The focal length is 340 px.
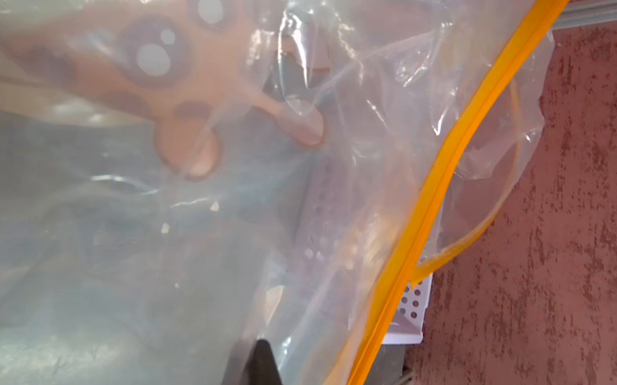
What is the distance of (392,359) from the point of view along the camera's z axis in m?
0.690

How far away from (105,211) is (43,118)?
2.41 inches

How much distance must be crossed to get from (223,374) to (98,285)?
15.0cm

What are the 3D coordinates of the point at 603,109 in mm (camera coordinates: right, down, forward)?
(538, -151, 728)

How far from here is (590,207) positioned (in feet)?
2.352

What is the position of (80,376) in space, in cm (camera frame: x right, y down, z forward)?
(-13.7, 10.4, 19.2)

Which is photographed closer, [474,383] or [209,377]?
[209,377]

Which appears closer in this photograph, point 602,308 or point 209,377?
point 209,377

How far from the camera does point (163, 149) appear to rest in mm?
219

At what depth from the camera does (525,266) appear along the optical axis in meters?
0.748

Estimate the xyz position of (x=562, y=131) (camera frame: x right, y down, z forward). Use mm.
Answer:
(484, -116, 752)

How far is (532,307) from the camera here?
734 mm

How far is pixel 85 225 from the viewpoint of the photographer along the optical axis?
18.3 cm

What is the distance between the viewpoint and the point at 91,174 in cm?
18.2

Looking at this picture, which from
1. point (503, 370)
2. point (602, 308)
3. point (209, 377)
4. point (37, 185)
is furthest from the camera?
point (503, 370)

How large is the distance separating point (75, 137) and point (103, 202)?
40 millimetres

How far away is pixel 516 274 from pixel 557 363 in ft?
0.475

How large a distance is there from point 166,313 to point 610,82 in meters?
0.866

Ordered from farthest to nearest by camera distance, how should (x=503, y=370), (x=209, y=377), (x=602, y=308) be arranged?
(x=503, y=370)
(x=602, y=308)
(x=209, y=377)

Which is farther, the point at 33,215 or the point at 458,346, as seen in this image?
the point at 458,346

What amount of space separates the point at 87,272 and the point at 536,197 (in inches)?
31.69

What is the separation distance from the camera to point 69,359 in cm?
18.5

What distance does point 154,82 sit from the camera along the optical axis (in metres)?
0.201
